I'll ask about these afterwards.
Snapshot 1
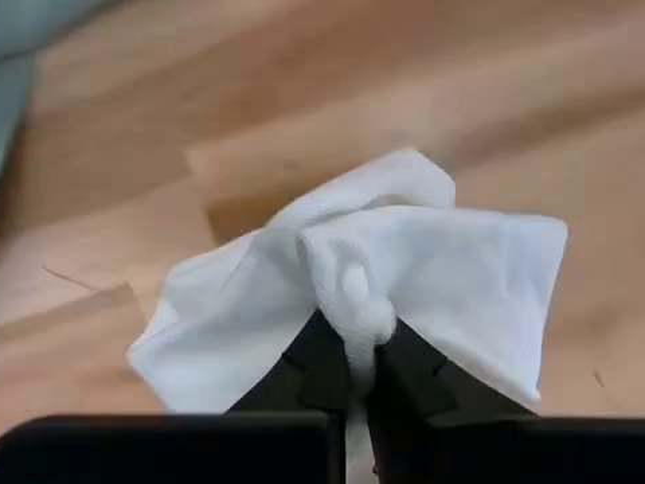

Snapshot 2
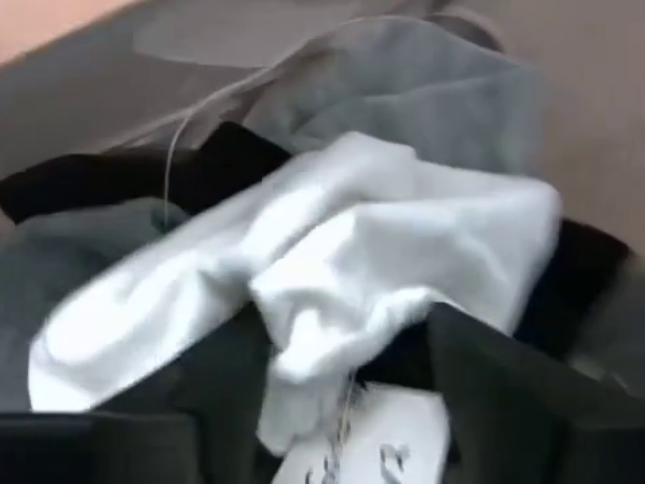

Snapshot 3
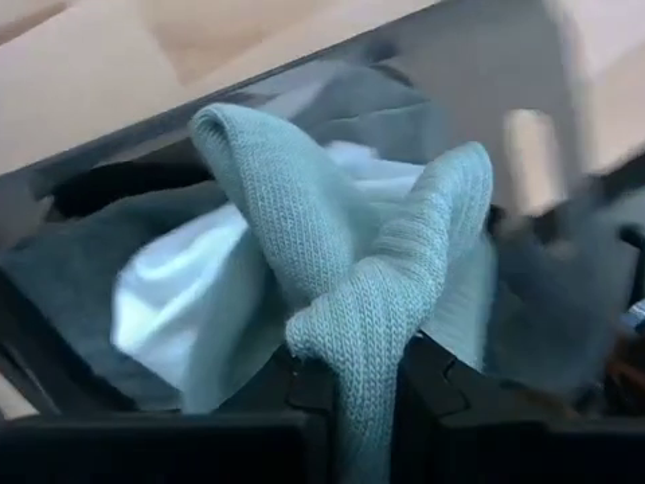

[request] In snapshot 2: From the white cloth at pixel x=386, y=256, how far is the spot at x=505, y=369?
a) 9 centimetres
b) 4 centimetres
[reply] b
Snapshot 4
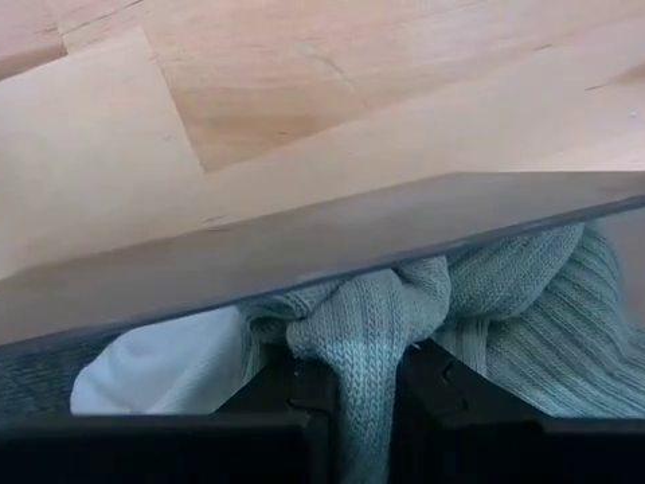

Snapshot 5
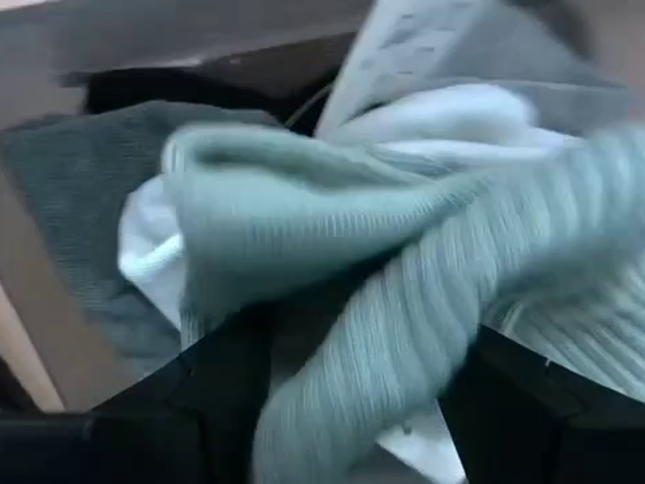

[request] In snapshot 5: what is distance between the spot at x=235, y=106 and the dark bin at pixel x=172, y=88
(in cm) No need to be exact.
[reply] 2 centimetres
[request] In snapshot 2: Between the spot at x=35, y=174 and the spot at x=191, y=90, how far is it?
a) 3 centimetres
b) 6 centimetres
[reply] b
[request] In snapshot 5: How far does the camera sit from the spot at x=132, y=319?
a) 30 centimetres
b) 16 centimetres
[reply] b
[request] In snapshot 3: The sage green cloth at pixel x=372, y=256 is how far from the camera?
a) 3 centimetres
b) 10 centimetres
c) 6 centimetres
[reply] b
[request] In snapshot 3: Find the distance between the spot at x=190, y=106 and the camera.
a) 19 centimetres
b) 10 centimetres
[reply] a
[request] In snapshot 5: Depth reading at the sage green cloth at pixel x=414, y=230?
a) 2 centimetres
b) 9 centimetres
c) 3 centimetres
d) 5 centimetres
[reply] b
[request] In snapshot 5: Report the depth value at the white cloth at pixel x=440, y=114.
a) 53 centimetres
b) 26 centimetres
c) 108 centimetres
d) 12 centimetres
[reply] d
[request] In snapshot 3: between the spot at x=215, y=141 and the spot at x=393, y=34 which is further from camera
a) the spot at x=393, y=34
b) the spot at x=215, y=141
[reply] a
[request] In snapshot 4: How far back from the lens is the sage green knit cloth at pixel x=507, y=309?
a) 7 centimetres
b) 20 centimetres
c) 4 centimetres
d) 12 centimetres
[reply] d
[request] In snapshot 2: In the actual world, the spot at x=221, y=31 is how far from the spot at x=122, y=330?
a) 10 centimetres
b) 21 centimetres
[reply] a
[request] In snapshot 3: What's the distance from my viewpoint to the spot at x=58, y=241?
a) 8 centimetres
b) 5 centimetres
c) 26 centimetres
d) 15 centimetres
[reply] d
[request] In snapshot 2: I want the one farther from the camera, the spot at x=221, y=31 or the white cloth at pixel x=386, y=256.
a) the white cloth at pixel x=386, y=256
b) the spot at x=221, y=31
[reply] b
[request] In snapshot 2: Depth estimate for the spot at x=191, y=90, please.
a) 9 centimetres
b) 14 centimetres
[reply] b
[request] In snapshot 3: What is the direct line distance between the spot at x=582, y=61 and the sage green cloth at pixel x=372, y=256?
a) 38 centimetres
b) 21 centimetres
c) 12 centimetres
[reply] b
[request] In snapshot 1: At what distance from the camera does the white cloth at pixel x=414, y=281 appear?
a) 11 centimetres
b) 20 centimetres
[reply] a
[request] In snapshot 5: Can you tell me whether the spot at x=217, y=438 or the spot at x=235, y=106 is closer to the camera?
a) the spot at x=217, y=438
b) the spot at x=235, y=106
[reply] a
